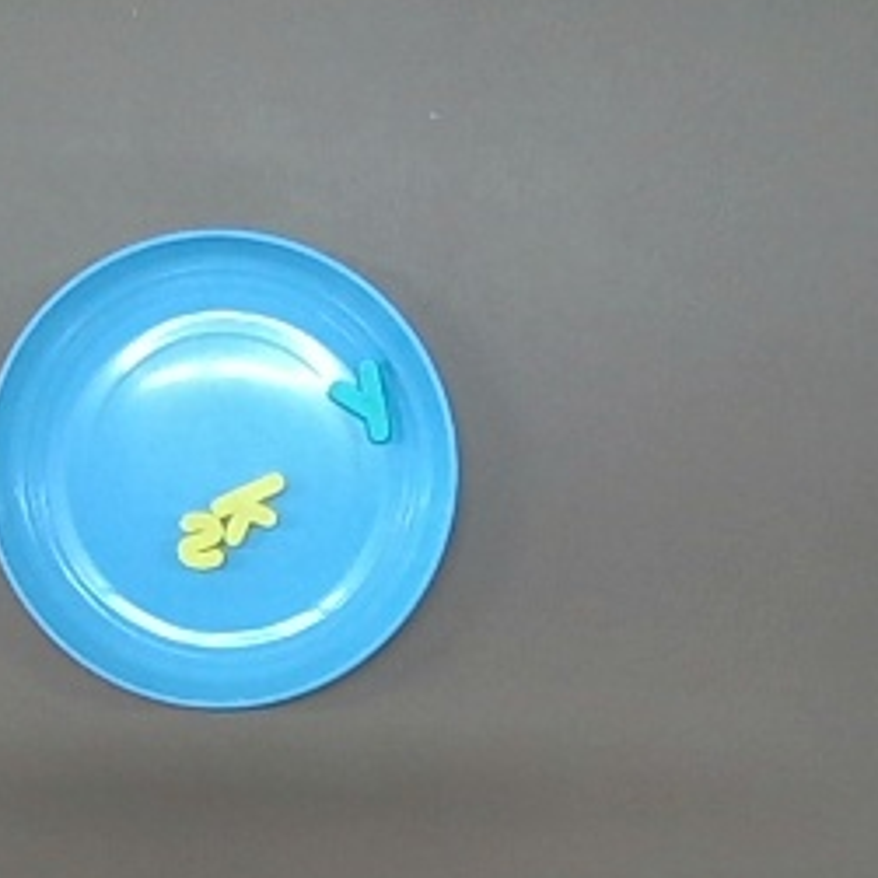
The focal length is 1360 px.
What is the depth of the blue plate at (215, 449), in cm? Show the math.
Real size ≈ 19.9 cm
Opposite edges: (220, 232), (220, 708)
Apparent size = 708 - 232 = 476 px
Depth = focal length · real size / apparent size = 1360 · 19.9 / 476 = 56.9 cm
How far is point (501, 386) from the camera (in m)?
0.58
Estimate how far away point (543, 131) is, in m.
0.57
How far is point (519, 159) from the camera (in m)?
0.57
